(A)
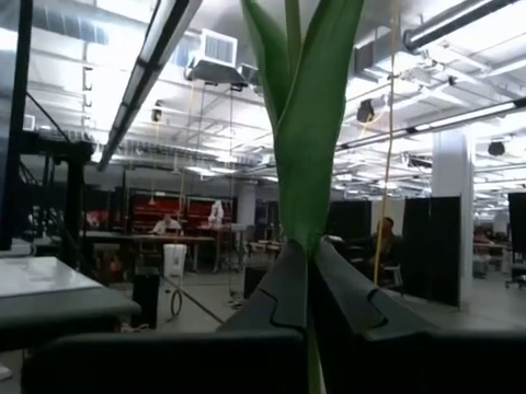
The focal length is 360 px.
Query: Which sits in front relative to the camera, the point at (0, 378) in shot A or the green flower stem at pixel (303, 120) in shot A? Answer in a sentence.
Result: In the comparison between the point at (0, 378) in shot A and the green flower stem at pixel (303, 120) in shot A, the closer to the camera is the green flower stem at pixel (303, 120) in shot A.
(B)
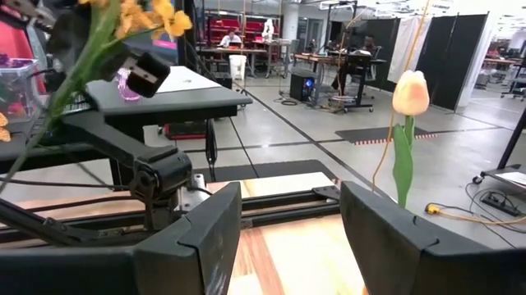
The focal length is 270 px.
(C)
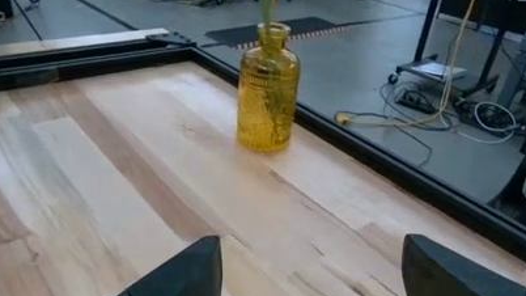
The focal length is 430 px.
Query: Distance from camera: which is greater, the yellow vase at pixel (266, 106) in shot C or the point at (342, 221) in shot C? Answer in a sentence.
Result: Comparing the yellow vase at pixel (266, 106) in shot C with the point at (342, 221) in shot C, the object at greater depth is the yellow vase at pixel (266, 106) in shot C.
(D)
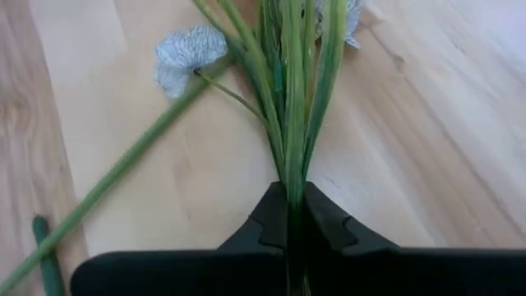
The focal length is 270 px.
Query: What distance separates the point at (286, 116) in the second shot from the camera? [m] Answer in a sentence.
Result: The photo places the point at (286, 116) in the second shot at a depth of 4.25 m.
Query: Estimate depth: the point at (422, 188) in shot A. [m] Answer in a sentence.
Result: From the lens, the point at (422, 188) in shot A is about 5.69 m away.
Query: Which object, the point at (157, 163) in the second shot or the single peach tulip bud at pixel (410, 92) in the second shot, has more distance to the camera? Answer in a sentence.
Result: When the point at (157, 163) in the second shot and the single peach tulip bud at pixel (410, 92) in the second shot are compared by camera distance, the farther is the point at (157, 163) in the second shot.
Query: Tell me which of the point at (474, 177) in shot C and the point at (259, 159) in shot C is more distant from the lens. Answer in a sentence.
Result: Ranking the point at (474, 177) in shot C and the point at (259, 159) in shot C by depth, the farther comes out as the point at (474, 177) in shot C.
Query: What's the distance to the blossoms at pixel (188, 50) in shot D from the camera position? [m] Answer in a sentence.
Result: The distance between the lens and the blossoms at pixel (188, 50) in shot D is 0.12 m.
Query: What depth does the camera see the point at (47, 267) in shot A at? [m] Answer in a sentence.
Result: Along the camera's viewing axis, the point at (47, 267) in shot A is 0.95 m out.
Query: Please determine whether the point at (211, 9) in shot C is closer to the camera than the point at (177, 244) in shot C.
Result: No.
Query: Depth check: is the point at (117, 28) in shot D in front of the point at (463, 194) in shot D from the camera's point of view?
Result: No.
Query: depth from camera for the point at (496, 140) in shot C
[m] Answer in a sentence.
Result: Relative to the camera, the point at (496, 140) in shot C sits at a depth of 2.48 m.
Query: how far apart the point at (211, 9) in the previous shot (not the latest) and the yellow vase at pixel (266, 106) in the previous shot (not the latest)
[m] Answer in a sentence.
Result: Measured in 3D, the distance from the point at (211, 9) in the previous shot (not the latest) to the yellow vase at pixel (266, 106) in the previous shot (not the latest) is 4.24 m.
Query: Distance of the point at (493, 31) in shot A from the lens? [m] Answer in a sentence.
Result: Measured from the camera, the point at (493, 31) in shot A is 3.27 m away.
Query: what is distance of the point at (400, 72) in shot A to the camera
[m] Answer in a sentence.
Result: The camera's distance to the point at (400, 72) in shot A comes out to 4.00 m.
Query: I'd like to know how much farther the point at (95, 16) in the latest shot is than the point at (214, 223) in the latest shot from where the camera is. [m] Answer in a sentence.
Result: The distance from the camera to the point at (95, 16) in the latest shot exceeds that to the point at (214, 223) in the latest shot by 0.04 m.
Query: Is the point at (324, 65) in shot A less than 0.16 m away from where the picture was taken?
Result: Yes.
